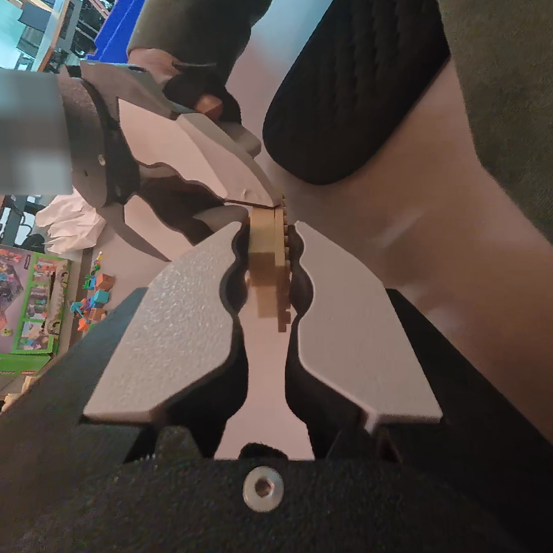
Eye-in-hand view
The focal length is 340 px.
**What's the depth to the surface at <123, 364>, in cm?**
7.2

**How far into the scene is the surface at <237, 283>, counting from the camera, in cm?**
10.4

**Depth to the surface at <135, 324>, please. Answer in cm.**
8.1

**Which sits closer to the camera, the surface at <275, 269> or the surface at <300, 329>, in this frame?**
surface at <300, 329>

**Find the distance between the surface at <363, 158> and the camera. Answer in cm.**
22.6

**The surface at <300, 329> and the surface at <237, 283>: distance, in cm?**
3.1

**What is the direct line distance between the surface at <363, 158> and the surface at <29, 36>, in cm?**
632.6

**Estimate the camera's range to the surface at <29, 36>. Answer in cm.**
440.8

